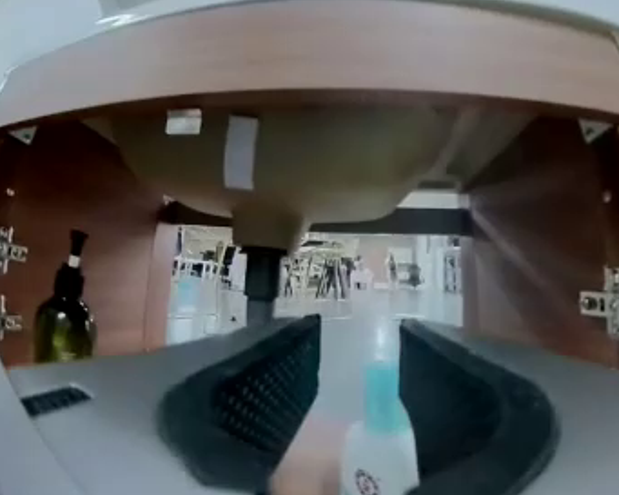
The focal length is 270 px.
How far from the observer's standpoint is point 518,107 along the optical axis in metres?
0.093

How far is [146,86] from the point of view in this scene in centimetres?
12.8

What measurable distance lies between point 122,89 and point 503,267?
0.392m

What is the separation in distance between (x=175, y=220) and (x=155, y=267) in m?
0.096

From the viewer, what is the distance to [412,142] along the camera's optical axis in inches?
7.40

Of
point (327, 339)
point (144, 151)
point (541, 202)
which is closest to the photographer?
point (541, 202)

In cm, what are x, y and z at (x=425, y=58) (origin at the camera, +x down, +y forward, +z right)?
(-8.6, 9.8, 5.2)

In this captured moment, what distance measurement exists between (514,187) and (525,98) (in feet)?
0.668

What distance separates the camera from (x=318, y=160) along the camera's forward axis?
203mm

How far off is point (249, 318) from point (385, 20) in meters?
0.278

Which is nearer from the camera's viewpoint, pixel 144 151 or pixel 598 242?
pixel 598 242

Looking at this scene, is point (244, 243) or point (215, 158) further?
point (244, 243)

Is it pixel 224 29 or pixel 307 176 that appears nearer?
pixel 224 29

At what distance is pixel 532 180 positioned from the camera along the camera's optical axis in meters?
0.206

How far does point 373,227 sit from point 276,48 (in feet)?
1.199

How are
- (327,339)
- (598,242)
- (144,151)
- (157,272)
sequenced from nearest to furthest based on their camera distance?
(598,242), (144,151), (157,272), (327,339)

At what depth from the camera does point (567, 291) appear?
0.165m

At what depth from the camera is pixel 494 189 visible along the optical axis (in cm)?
29.2

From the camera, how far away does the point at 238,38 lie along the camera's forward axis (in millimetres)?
120

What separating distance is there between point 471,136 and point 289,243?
236 mm

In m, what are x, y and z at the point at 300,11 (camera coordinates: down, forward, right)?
(-0.126, 0.115, -0.011)

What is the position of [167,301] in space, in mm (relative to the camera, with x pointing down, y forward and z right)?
(111, 530, -274)

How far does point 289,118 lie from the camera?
0.187 metres
